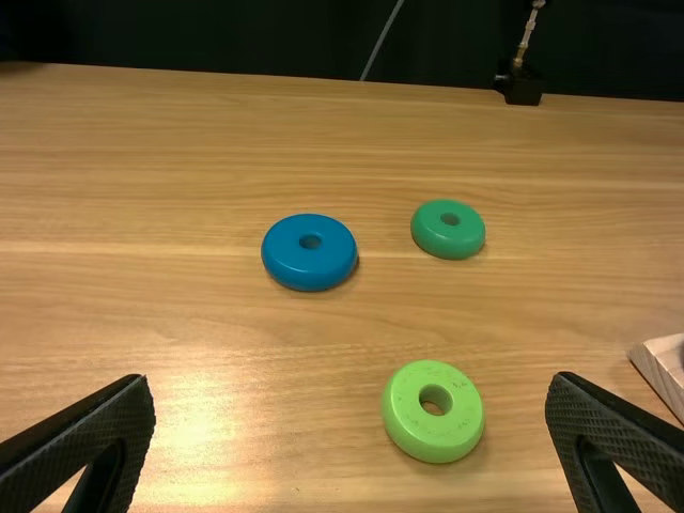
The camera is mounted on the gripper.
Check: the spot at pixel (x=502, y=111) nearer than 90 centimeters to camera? yep
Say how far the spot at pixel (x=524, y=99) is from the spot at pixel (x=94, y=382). ~57.0 centimeters
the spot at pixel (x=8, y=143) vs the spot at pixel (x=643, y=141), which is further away the spot at pixel (x=643, y=141)
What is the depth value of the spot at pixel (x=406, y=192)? ~38.1 centimeters
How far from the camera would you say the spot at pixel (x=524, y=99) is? ~55.4 centimeters
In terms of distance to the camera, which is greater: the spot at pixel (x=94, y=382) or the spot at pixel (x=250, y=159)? the spot at pixel (x=250, y=159)
